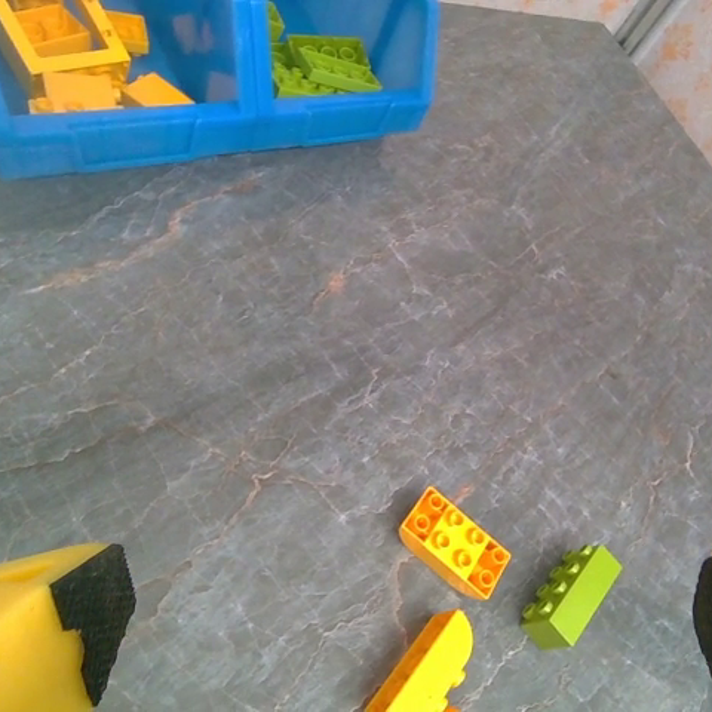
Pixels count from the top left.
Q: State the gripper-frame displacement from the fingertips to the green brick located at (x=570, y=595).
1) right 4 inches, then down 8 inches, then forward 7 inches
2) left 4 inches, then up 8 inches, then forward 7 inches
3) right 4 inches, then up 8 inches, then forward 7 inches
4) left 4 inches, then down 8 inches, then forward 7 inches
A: 1
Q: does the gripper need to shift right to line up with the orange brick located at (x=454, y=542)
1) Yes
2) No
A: 1
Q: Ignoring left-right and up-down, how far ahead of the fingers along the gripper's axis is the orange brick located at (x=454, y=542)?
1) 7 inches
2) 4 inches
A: 1
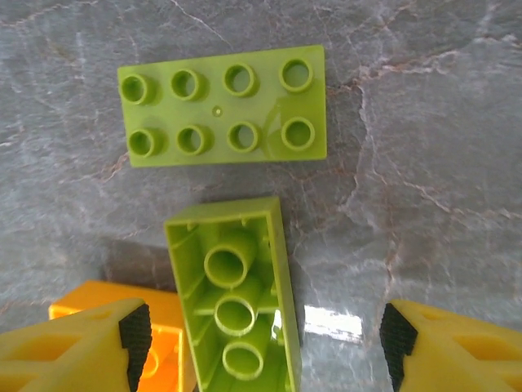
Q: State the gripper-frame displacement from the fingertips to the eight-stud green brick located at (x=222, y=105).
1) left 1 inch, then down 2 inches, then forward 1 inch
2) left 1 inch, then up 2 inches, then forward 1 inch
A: 2
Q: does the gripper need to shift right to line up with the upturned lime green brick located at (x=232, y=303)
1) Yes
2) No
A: 2
